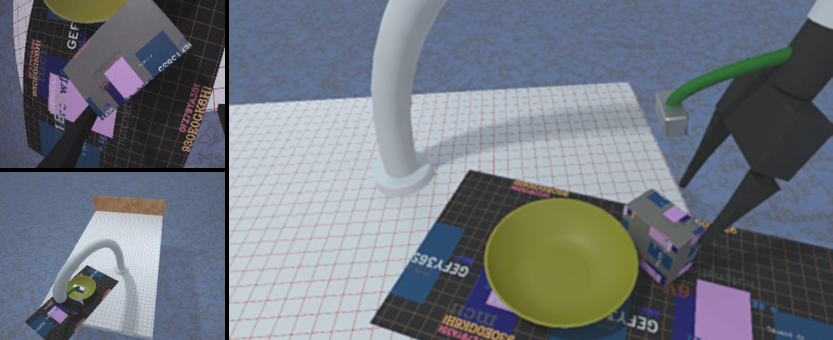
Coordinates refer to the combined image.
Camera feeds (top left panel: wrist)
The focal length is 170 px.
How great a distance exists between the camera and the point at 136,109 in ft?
0.653

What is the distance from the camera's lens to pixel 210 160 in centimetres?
94.9

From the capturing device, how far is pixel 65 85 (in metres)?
0.234

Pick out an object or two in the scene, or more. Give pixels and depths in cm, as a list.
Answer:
- box (125, 54): 10.6 cm

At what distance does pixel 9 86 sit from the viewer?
1576mm

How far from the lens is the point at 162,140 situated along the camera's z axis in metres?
0.196

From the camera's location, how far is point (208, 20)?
147 millimetres
